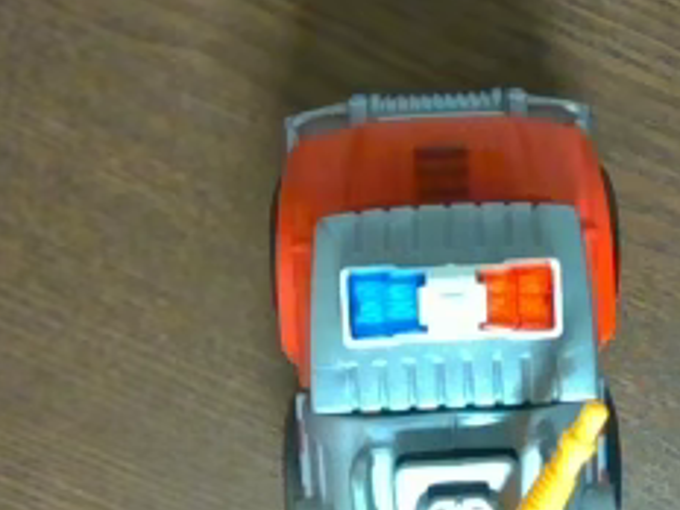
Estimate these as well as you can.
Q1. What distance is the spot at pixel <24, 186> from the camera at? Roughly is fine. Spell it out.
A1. two hundred nine millimetres

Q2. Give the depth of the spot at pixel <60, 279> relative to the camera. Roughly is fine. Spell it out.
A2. two hundred nine millimetres

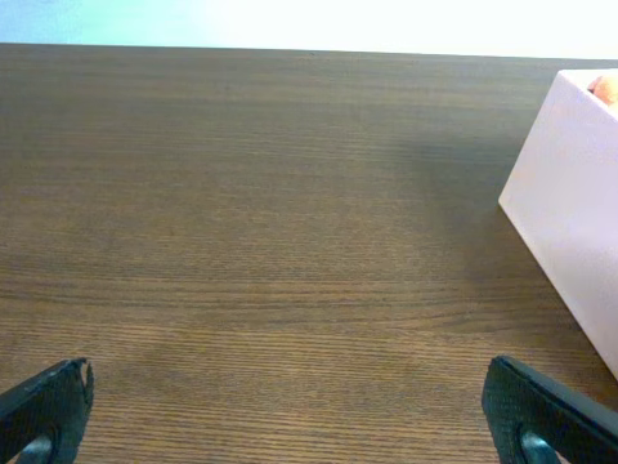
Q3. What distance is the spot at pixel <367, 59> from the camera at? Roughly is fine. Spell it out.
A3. five hundred twenty-nine millimetres

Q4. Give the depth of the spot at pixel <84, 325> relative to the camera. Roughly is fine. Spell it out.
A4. two hundred thirty-four millimetres

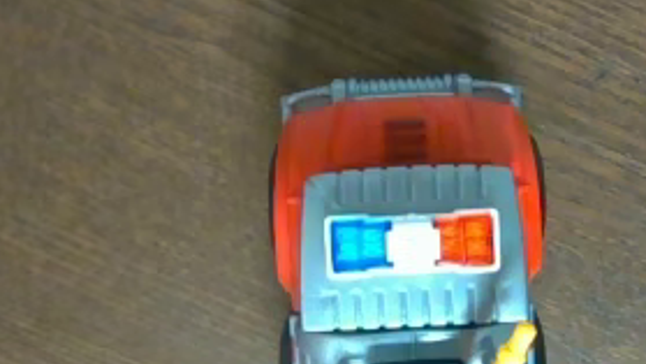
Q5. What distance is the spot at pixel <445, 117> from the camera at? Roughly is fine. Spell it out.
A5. one hundred fifty-four millimetres

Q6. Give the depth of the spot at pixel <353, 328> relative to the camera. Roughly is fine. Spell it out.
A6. one hundred thirty-two millimetres

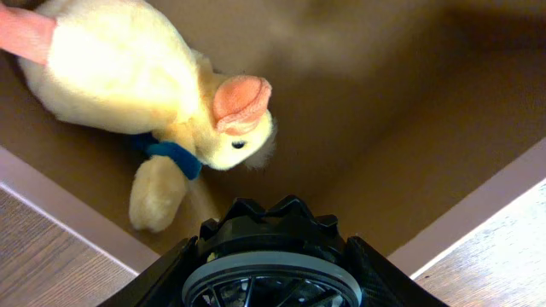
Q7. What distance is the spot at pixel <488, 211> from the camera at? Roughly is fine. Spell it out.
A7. one hundred millimetres

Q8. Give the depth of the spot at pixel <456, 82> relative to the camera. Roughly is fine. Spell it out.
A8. one hundred sixty-five millimetres

